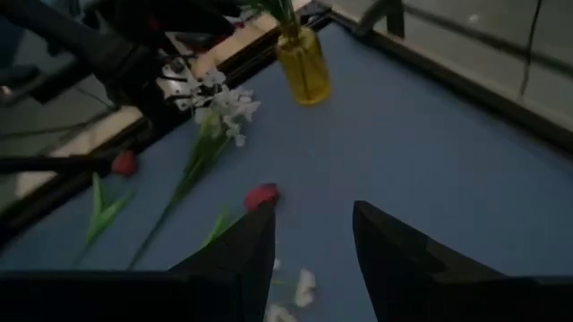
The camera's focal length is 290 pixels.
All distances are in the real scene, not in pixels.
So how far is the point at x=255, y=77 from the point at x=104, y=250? About 37.7 cm, straight-line.
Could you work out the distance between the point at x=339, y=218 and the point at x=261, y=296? Somewhere around 26.5 cm.
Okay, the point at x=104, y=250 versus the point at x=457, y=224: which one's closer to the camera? Closer: the point at x=457, y=224
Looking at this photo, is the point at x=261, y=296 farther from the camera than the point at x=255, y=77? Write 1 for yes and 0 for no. 0
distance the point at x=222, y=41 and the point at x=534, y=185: About 62.8 cm.
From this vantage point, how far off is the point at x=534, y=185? Looks like 28.8 cm.
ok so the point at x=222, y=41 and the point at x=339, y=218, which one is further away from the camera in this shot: The farther one is the point at x=222, y=41.
